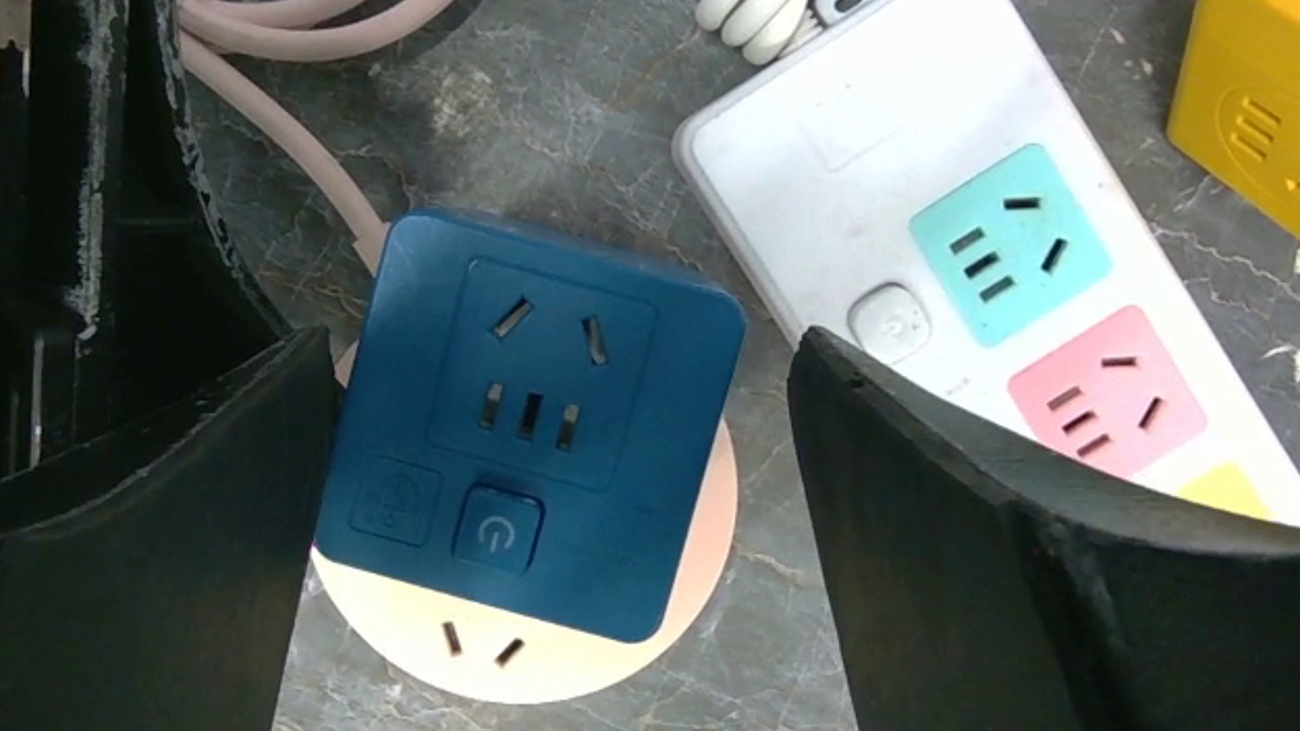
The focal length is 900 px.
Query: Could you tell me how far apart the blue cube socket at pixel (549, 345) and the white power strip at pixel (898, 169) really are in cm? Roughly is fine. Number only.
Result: 10
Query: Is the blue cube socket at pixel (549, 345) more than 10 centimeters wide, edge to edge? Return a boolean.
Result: false
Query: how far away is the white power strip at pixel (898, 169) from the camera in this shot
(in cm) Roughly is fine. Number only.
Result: 19
